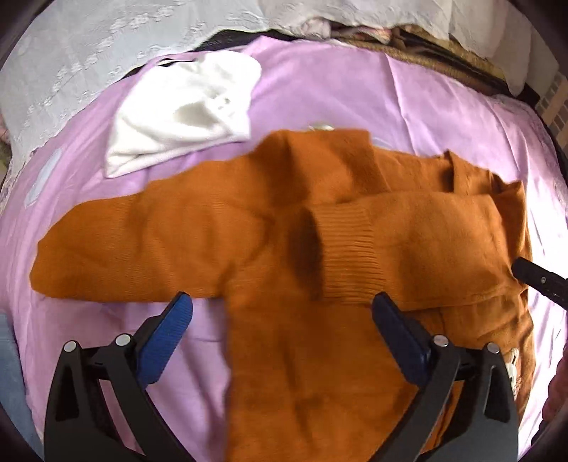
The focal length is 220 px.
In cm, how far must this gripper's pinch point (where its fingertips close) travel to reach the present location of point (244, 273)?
2.7

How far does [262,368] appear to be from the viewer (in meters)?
0.113

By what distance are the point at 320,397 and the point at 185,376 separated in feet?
0.290

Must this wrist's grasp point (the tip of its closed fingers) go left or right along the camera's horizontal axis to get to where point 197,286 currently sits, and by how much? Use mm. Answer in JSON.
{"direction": "left", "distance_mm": 57}

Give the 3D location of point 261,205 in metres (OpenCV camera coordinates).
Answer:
(-0.015, -0.022, 0.169)

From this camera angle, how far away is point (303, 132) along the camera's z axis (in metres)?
0.171

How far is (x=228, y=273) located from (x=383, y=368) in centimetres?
12.1

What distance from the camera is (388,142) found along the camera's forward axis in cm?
20.6

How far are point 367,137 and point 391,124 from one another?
0.304ft

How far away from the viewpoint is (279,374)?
0.111 metres

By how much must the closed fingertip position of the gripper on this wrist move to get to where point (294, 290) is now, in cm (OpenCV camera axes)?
(0.8, 0.1, 0.4)

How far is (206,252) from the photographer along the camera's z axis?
0.488 feet

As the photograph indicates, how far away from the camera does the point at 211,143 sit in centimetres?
19.8

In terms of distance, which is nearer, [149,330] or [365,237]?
[149,330]

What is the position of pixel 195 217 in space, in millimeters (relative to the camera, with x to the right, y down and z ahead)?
(-66, -13, 158)

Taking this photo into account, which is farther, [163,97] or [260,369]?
[163,97]

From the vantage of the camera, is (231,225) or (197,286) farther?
(231,225)

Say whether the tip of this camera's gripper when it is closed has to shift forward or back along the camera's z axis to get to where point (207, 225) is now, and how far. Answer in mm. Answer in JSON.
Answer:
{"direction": "forward", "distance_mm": 26}

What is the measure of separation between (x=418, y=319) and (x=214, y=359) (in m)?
0.138

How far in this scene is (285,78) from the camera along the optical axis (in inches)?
10.59

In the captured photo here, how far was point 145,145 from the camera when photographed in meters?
0.178

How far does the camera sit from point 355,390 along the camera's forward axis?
10.3 cm

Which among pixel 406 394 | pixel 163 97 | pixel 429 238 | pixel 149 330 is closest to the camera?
pixel 149 330

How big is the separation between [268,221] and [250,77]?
0.213 meters

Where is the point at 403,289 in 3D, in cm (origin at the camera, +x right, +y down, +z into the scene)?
(7.9, 3.6, 12.2)

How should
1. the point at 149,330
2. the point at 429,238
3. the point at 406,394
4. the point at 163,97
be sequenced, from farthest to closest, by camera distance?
the point at 163,97 → the point at 429,238 → the point at 406,394 → the point at 149,330

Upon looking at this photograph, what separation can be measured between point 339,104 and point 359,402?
30.8 cm
